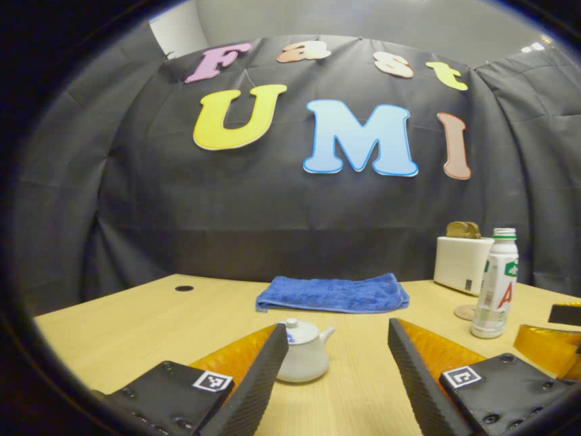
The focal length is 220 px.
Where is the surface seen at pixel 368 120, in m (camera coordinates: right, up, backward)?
(0.265, 0.412, -0.676)

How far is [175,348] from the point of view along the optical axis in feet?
0.865

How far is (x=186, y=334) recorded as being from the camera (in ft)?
1.048

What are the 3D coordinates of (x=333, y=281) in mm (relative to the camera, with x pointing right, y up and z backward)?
(118, -207, -582)

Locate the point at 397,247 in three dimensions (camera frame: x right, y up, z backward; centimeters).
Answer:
(34.3, -10.6, -63.0)

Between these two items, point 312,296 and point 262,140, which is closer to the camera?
point 312,296

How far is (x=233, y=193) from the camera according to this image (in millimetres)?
718

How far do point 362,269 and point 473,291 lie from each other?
1.178 feet

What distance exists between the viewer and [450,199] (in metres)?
0.613

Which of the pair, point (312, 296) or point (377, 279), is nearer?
point (312, 296)

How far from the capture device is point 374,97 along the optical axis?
0.683 metres

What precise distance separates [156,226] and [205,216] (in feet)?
0.831

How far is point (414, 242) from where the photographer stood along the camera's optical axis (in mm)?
622

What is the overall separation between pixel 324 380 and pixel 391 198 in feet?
2.022

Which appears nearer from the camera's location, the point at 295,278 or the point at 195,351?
the point at 195,351

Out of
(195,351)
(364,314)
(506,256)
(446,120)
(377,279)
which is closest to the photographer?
(506,256)

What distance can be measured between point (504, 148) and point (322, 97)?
0.838 metres

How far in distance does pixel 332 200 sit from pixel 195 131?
0.636 meters

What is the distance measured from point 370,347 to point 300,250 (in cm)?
43.2

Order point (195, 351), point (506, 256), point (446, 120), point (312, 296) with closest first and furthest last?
point (506, 256), point (195, 351), point (312, 296), point (446, 120)

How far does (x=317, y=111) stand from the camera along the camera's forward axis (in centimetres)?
70.7

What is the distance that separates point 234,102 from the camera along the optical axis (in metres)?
0.756

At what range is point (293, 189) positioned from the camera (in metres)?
0.689
